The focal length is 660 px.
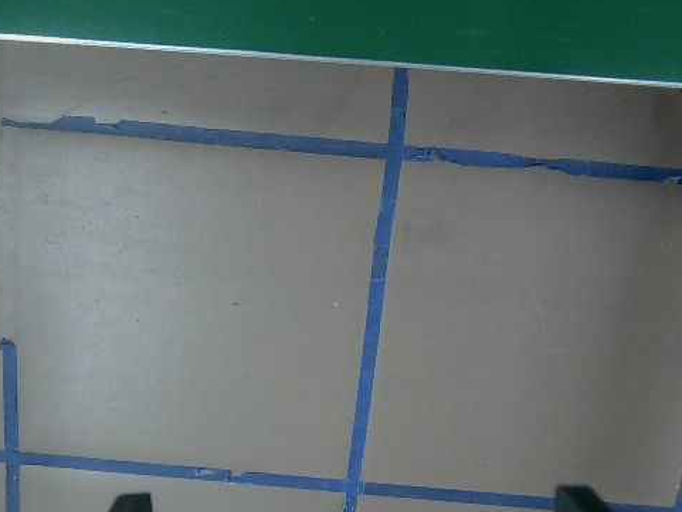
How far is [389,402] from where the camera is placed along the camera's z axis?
459 mm

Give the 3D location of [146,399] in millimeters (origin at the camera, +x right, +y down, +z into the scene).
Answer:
(-136, 100, 452)

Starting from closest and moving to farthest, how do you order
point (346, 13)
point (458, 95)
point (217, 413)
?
1. point (346, 13)
2. point (458, 95)
3. point (217, 413)

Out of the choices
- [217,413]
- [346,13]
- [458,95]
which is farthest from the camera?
[217,413]

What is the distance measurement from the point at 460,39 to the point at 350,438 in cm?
27.6

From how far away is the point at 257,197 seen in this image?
424 mm

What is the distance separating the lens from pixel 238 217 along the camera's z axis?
42.6cm

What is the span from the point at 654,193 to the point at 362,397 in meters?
0.234

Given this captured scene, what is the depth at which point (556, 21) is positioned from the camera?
33.7cm

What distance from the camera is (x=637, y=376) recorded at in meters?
0.461

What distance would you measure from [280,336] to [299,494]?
121mm

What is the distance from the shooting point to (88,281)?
0.432 meters

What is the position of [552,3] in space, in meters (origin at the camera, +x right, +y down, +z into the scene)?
(0.106, -0.127, 0.335)

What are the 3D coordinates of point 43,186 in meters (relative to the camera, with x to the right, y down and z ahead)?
(-0.194, -0.045, 0.418)

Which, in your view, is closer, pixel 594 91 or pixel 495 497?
pixel 594 91

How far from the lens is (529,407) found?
0.463 meters

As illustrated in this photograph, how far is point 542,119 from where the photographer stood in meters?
0.420

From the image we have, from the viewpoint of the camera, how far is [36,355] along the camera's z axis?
44.2 cm

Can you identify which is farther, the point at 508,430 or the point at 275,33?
the point at 508,430

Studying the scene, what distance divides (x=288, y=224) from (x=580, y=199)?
190mm

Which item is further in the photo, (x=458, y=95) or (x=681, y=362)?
(x=681, y=362)

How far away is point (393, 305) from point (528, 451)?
14.6 centimetres

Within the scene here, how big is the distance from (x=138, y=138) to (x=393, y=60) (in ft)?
0.576
